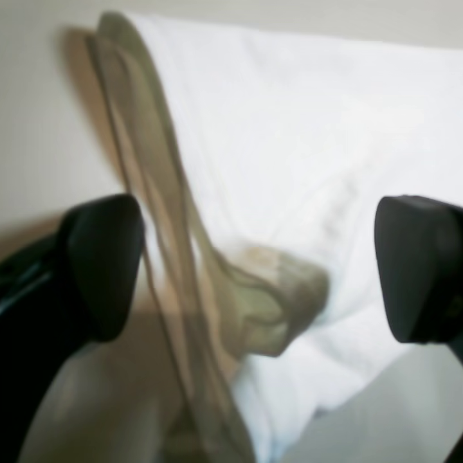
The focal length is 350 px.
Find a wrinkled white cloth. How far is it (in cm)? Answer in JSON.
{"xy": [314, 124], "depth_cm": 18.2}
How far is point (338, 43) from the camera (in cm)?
19.6
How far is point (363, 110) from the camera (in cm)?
20.6
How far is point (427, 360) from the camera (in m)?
0.217
